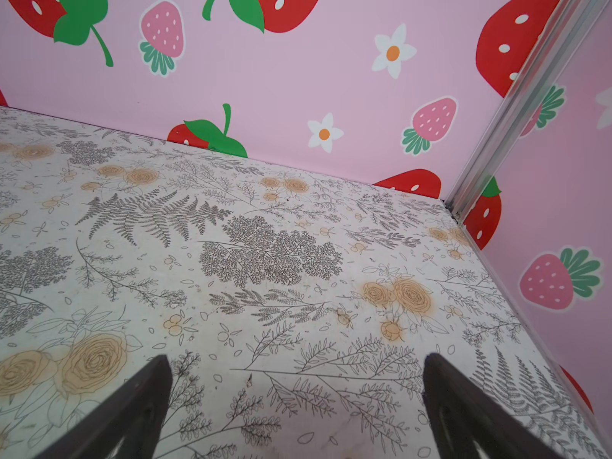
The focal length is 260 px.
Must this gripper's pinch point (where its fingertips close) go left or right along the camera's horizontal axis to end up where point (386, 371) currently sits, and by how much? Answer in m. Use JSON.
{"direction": "right", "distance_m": 0.068}

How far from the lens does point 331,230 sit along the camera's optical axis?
1.103ft

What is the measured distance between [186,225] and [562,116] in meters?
0.487

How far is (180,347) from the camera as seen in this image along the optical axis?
0.191 meters

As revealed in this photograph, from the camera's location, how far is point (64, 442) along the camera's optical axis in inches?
2.31

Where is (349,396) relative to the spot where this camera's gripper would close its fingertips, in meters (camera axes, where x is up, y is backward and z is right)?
(-0.066, -0.096, 0.035)

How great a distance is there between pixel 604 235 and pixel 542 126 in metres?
0.168

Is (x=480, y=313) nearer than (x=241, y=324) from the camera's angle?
No

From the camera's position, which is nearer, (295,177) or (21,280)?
(21,280)

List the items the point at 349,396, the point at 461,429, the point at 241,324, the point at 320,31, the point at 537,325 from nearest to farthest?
1. the point at 461,429
2. the point at 349,396
3. the point at 241,324
4. the point at 537,325
5. the point at 320,31

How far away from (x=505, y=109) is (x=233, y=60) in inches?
16.78

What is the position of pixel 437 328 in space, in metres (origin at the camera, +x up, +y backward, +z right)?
(-0.089, -0.255, 0.126)

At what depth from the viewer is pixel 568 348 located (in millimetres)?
288

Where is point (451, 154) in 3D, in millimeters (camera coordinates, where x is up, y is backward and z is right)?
(123, -458, 253)

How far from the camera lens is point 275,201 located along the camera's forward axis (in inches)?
14.19

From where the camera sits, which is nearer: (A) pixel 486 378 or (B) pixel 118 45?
(A) pixel 486 378

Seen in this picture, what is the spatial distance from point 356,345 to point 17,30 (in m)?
0.643

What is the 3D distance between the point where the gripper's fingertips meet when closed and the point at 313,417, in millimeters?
108

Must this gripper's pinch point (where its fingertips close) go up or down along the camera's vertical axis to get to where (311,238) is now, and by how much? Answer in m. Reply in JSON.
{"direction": "up", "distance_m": 0.039}

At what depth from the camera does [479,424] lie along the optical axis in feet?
0.227

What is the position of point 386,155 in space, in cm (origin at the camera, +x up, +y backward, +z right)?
(12.5, -46.5, 14.4)

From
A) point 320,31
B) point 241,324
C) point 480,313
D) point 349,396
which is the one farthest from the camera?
point 320,31

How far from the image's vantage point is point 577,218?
0.992 ft

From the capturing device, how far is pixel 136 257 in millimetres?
242

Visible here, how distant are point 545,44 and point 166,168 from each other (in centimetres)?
54.7

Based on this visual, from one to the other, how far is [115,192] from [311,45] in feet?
1.080

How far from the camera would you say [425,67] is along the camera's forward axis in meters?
0.386
